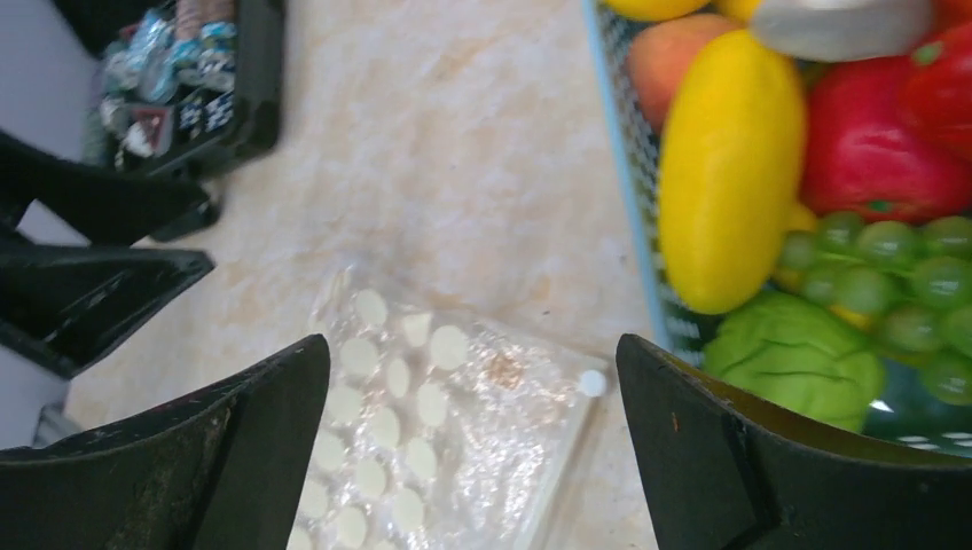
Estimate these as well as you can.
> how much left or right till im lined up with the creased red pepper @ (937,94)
The left-right offset of the creased red pepper @ (937,94) with respect to the end effector is 0.143 meters right.
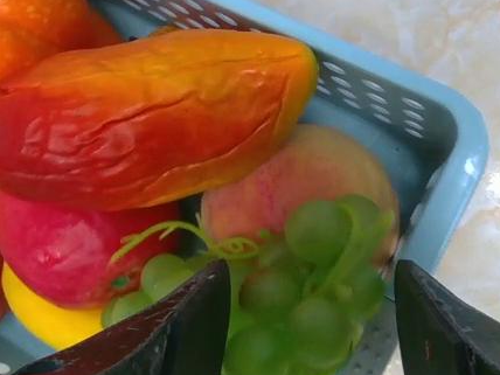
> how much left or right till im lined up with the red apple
The left-right offset of the red apple with respect to the end effector is 0.097 meters left.
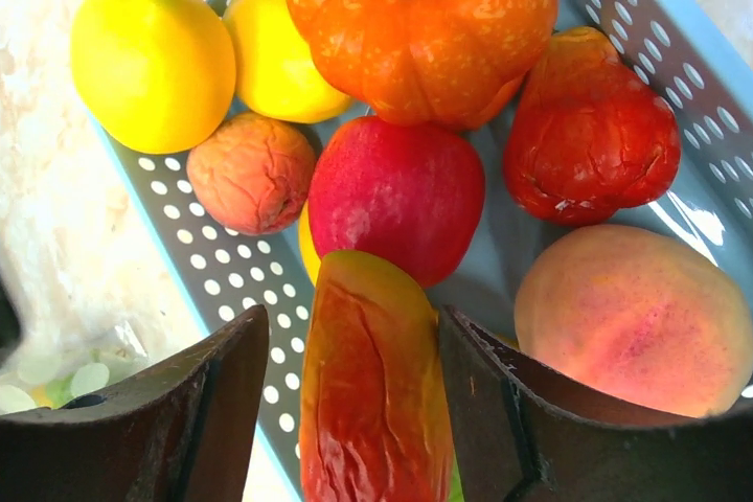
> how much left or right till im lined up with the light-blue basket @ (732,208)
The left-right offset of the light-blue basket with respect to the end effector is 0.143 meters right.
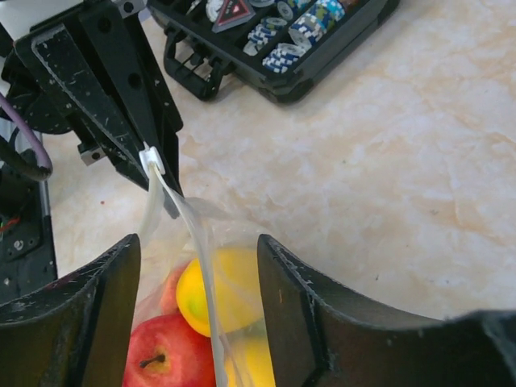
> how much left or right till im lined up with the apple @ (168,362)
The left-right offset of the apple @ (168,362) with respect to the end effector is 0.025 meters left.
